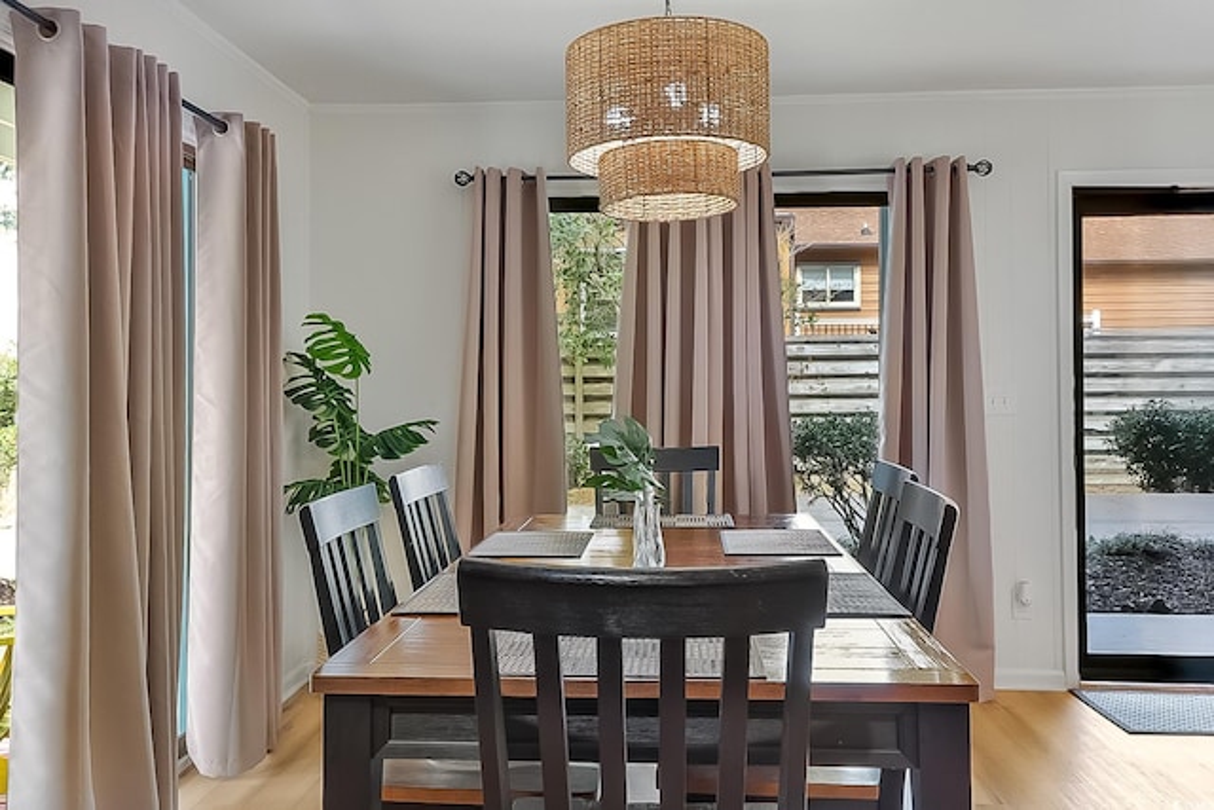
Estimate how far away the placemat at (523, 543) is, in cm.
251.5
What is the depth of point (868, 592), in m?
1.927
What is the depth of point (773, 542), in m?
2.533
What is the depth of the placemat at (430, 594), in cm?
195.8
